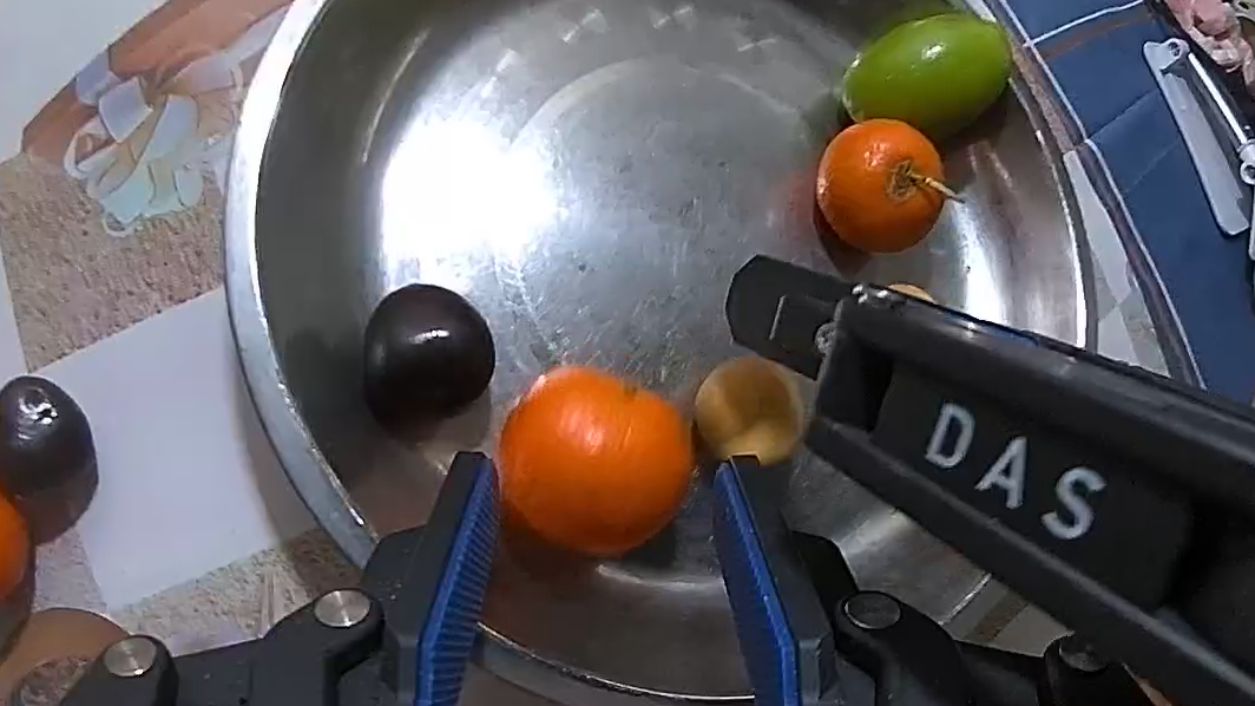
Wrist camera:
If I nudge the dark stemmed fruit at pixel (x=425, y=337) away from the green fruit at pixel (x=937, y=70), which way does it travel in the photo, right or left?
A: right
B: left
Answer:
B
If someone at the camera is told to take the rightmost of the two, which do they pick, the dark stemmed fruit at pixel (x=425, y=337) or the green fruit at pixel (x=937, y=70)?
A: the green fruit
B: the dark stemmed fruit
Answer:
A
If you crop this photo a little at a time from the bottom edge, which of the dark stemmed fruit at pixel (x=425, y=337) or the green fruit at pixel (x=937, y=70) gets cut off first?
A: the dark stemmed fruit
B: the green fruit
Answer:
A
